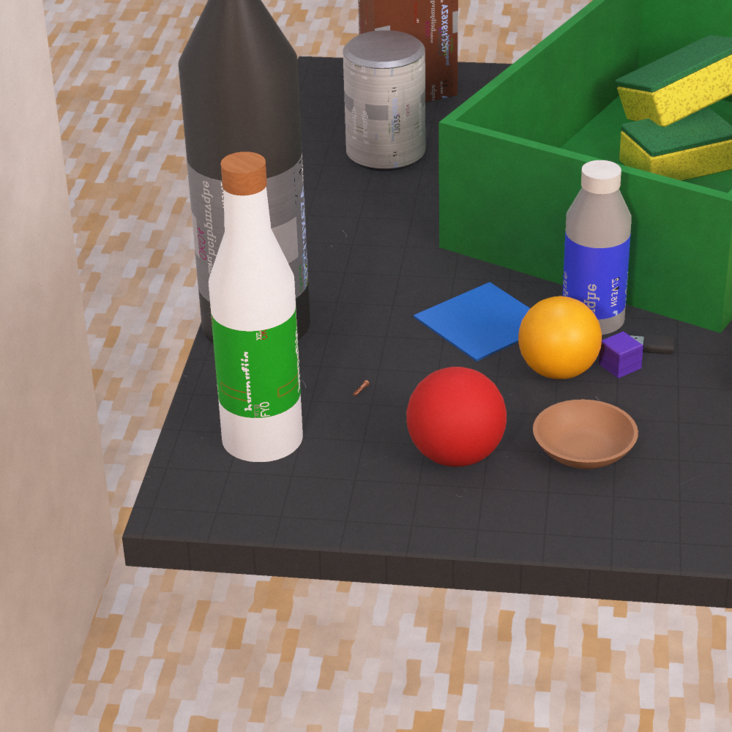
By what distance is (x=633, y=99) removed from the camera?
5.541ft

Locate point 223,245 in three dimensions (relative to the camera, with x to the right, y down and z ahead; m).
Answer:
(-0.098, -0.083, 1.262)

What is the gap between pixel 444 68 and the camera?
1792mm

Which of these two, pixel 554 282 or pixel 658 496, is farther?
pixel 554 282

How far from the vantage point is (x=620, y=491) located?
130.4 centimetres

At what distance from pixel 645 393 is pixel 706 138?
34.4 cm

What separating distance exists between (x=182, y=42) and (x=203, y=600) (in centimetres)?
162.3

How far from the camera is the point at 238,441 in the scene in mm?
1335

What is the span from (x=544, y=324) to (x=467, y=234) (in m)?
0.199

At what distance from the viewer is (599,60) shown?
1734 mm

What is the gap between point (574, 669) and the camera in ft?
7.087

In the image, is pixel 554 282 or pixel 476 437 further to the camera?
pixel 554 282

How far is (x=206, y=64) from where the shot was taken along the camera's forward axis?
1325mm

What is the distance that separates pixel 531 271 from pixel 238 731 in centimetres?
79.3

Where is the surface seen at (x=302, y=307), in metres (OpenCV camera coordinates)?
(-0.050, -0.047, 1.460)

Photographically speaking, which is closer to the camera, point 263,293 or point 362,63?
point 263,293

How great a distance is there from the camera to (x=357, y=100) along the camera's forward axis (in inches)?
65.27
